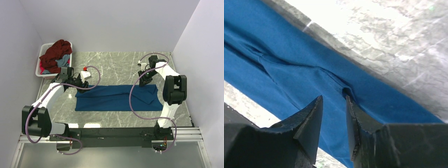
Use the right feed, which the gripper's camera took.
Camera-to-surface at (244, 92) range, in m? Answer: About 0.291m
Depth reading at the surface at (280, 4), in m? Answer: About 0.171m
From where the camera stands, is the surface at (353, 78) or the surface at (281, 155) closer? Answer: The surface at (281, 155)
Out of the blue t-shirt located at (292, 75) and the surface at (417, 57), which one is the farther away? Answer: The blue t-shirt located at (292, 75)
Check whether the distance from the camera to the surface at (263, 78) is below 0.48m. Return a boolean. Answer: True
Distance of the surface at (224, 57) from the lens, in m? Answer: About 0.264m
